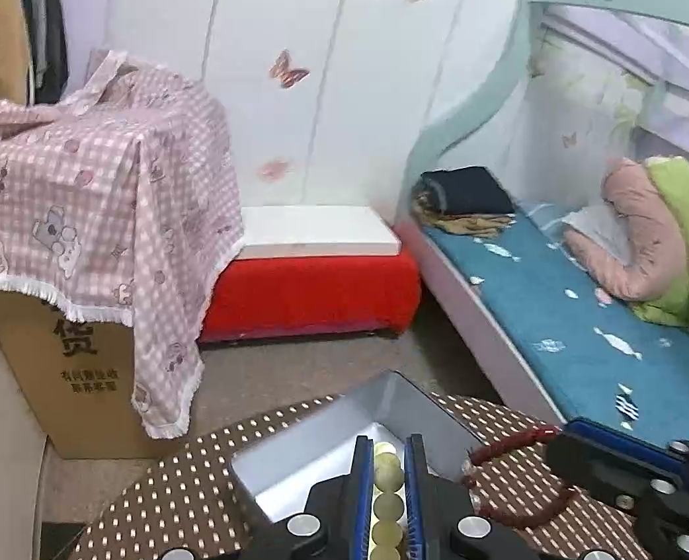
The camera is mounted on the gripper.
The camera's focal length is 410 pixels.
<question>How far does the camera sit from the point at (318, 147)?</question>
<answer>About 141.9 cm</answer>
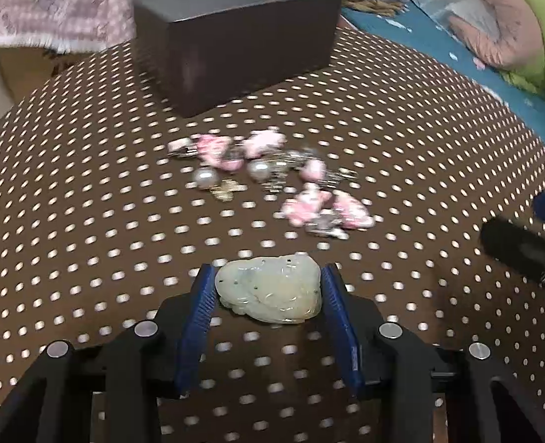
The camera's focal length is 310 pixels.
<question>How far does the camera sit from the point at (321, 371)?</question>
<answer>About 11.4 cm</answer>
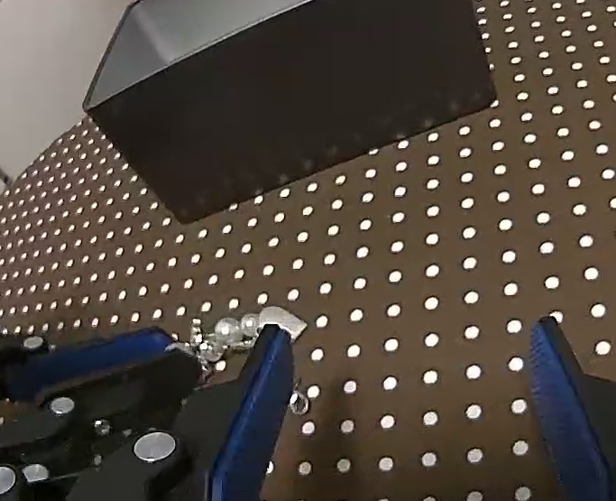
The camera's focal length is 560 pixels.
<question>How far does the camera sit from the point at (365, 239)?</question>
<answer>About 18.9 cm</answer>
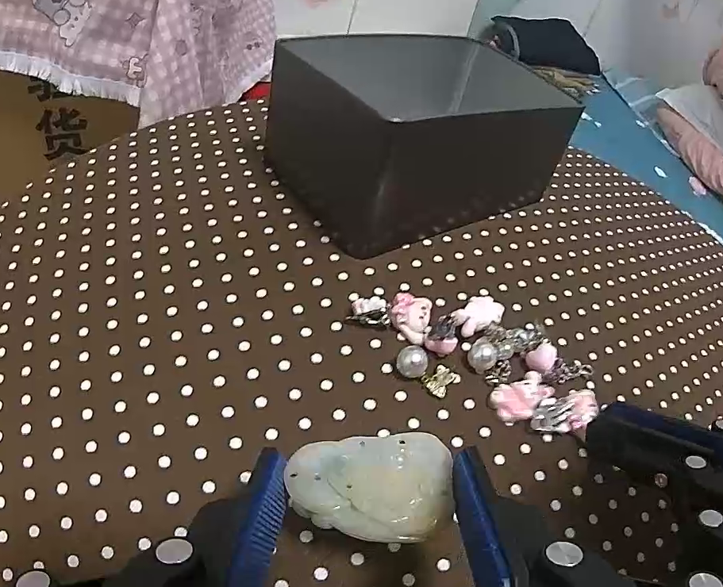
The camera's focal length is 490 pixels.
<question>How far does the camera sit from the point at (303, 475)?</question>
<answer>About 11.6 cm</answer>
